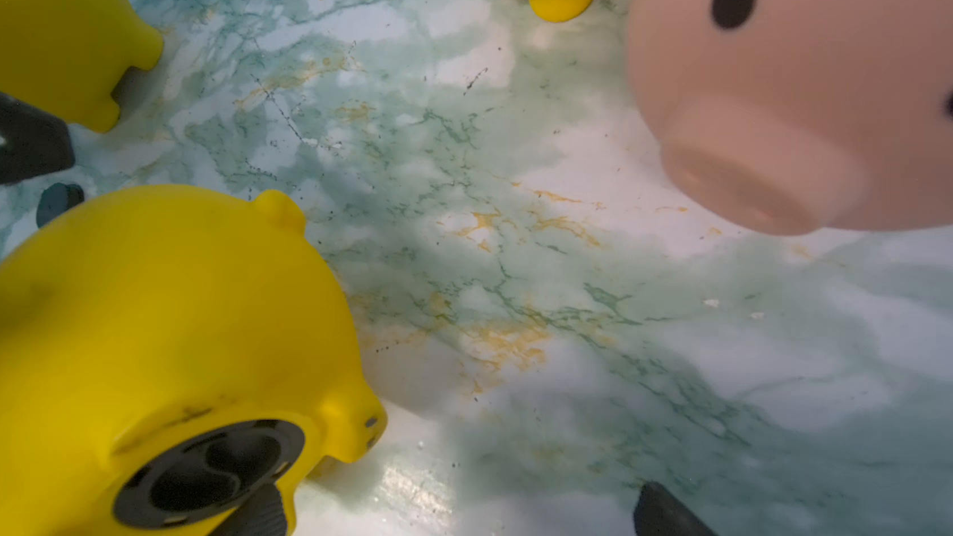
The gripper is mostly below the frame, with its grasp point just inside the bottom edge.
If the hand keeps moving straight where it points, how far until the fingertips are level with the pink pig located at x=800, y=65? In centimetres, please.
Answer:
roughly 1.4 cm
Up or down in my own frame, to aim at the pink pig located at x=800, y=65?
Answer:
up
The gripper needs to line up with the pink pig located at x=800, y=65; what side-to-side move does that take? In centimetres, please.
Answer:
right 6.1 cm
